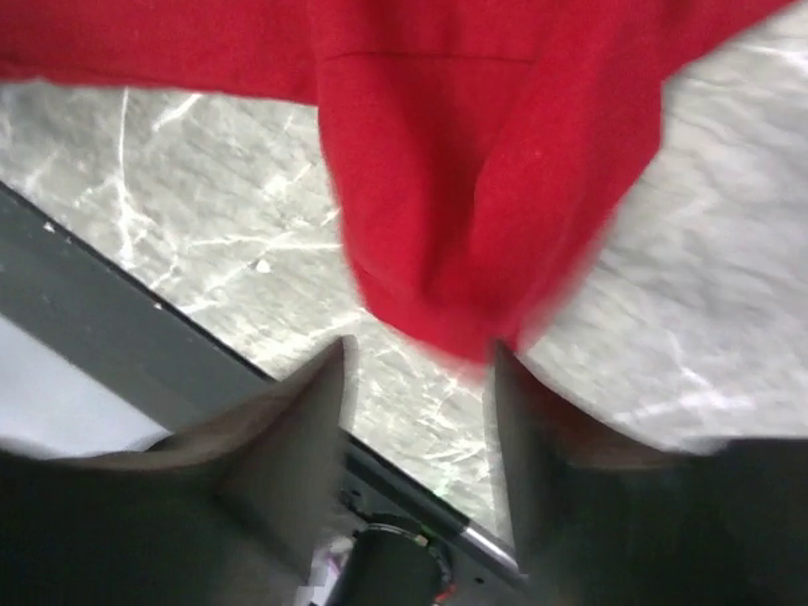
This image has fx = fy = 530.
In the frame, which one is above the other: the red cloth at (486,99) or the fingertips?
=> the red cloth at (486,99)
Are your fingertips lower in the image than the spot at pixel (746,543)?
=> no
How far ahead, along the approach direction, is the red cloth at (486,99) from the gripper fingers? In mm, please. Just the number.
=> 86
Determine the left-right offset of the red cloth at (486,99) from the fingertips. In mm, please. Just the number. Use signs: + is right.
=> 22
